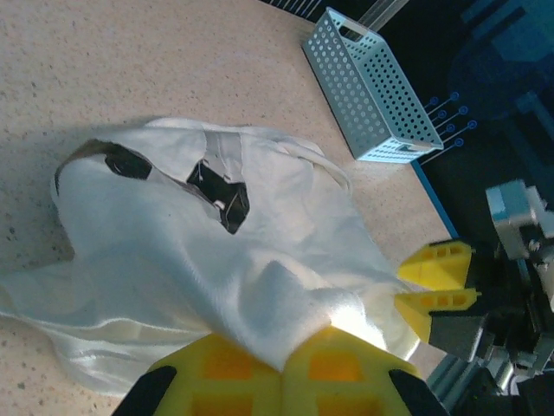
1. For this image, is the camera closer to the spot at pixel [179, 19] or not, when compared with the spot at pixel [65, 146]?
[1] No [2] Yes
1
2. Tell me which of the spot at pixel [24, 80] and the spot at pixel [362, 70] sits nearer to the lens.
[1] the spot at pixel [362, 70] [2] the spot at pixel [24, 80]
2
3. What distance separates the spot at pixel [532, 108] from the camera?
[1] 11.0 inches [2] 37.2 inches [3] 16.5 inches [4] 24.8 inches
4
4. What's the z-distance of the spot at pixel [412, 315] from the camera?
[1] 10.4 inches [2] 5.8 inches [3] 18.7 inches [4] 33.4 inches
1
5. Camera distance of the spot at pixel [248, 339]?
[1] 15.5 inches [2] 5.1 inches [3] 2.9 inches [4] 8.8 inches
3
